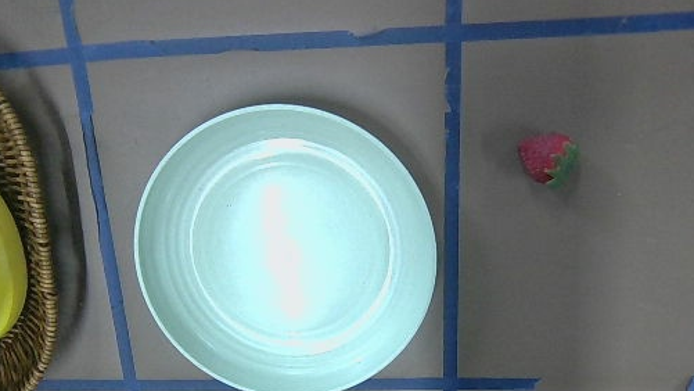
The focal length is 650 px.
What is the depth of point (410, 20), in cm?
39.0
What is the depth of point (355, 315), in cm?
44.3
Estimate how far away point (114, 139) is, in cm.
42.6
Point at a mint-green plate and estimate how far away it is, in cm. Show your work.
Position in the image: (287, 248)
Endpoints: (136, 251), (435, 251)
Apparent size = 435 - 136 = 299 px
Physical size ≈ 19.5 cm
Depth = focal length × physical size / apparent size = 650 × 19.5 / 299 = 42.4 cm
